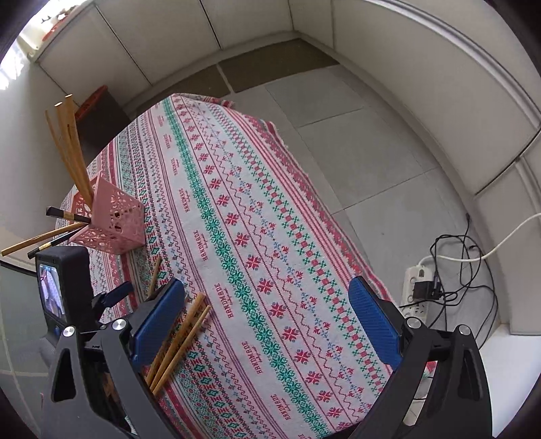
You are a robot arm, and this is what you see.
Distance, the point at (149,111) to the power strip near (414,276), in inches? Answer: 26.9
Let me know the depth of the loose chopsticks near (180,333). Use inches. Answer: 8.0
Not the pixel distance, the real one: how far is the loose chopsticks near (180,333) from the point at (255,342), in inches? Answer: 3.5
